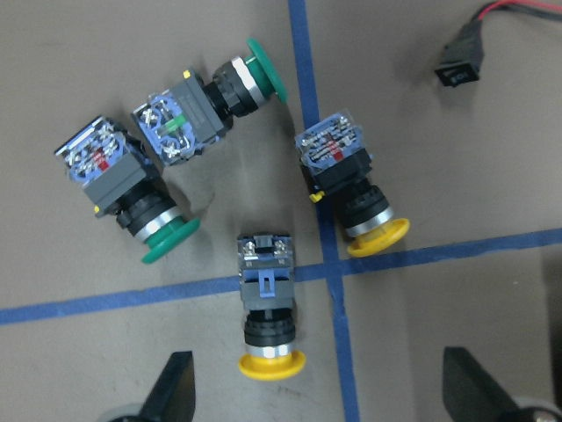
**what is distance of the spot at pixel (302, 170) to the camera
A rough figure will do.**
It's roughly 249 mm from the lens.

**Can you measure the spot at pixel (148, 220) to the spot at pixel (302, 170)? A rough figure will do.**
I get 94 mm.

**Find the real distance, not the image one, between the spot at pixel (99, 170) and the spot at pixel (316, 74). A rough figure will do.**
About 135 mm.

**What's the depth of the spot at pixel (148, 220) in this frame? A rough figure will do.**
Somewhere near 218 mm.

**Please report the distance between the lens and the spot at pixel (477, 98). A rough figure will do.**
Somewhere near 249 mm.

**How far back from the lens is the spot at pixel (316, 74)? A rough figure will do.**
Approximately 244 mm.

